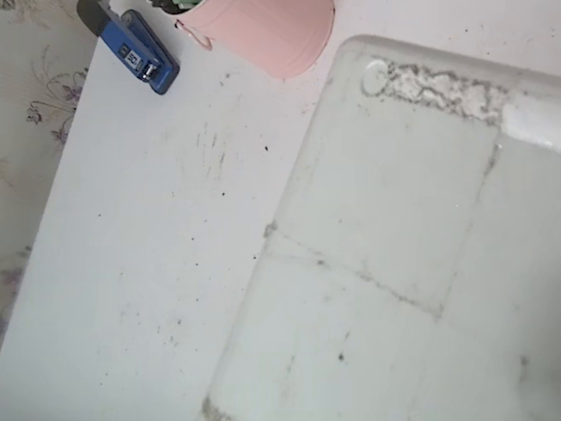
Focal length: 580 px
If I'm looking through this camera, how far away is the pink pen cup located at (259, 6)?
I'd estimate 46.8 centimetres.
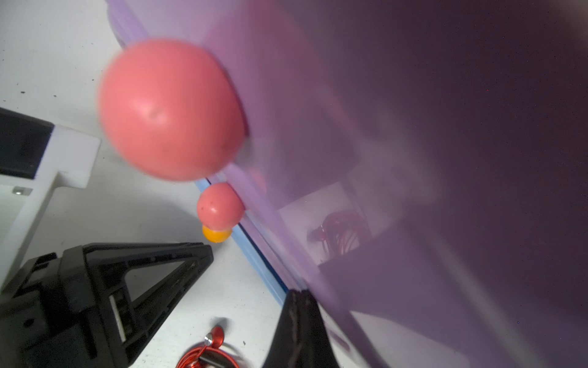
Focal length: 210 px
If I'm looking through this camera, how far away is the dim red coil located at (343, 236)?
I'd estimate 4.8 centimetres.
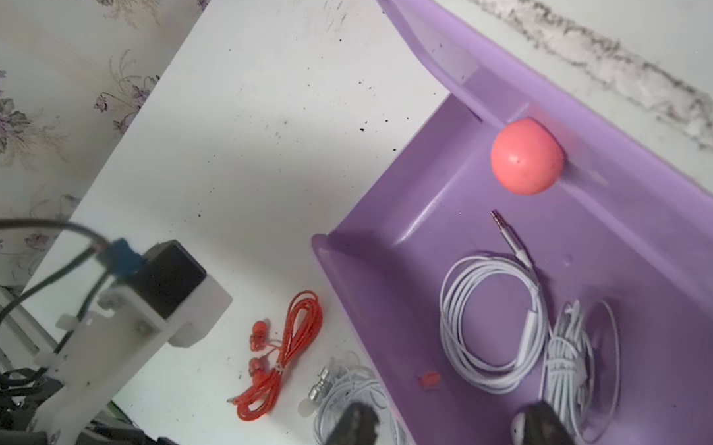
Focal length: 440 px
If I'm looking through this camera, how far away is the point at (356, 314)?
I'd estimate 22.3 centimetres.
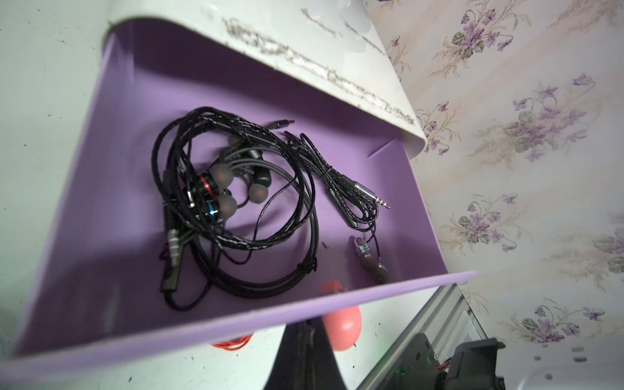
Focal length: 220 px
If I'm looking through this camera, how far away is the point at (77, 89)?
I'd estimate 26.0 centimetres.
